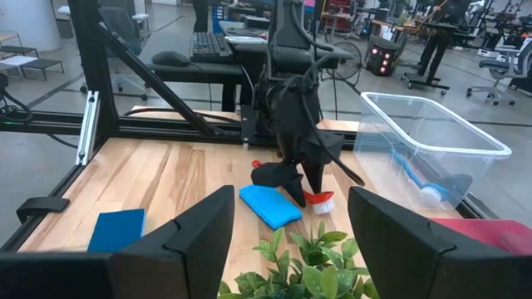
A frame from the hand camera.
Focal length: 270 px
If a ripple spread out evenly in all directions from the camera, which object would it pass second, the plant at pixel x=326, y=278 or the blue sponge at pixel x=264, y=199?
The blue sponge.
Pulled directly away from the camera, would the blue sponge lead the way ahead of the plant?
Yes.
